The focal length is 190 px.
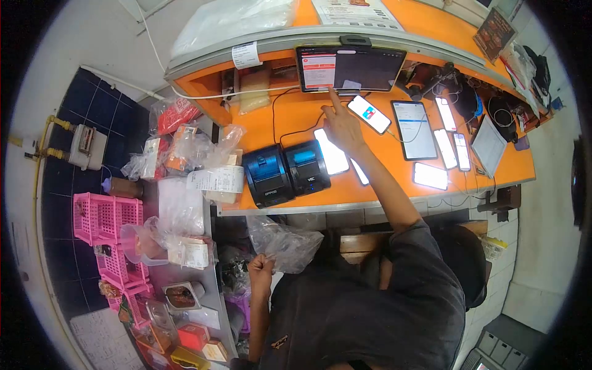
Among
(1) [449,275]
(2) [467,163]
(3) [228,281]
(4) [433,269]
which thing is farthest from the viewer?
(3) [228,281]

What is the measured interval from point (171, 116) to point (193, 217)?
19.09 inches

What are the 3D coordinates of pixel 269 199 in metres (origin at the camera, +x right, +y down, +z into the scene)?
(-0.083, 0.046, 0.567)

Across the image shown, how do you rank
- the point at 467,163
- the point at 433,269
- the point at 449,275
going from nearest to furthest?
the point at 449,275 → the point at 433,269 → the point at 467,163

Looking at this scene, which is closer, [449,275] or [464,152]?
[449,275]

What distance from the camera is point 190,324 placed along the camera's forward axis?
0.524 metres

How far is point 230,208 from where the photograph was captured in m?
0.618

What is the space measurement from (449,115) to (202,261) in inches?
44.85

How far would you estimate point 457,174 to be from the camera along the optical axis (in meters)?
0.561

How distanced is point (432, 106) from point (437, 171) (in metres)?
0.291

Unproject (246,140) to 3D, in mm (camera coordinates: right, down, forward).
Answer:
(-177, -152, 641)

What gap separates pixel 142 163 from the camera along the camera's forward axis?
0.601 meters

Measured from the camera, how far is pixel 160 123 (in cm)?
61.6

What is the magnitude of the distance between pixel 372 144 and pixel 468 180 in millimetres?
478

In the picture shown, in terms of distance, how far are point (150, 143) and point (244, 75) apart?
49.0cm

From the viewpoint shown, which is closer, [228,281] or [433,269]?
[433,269]

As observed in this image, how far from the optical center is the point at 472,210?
1275mm

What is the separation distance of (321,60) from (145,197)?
34.73 inches

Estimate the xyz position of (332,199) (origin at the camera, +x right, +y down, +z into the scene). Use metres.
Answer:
(0.159, 0.072, 0.851)

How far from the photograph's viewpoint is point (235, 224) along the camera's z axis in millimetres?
1206

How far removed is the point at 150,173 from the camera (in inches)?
23.69

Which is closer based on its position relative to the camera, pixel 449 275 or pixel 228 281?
pixel 449 275

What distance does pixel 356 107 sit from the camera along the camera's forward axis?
632mm
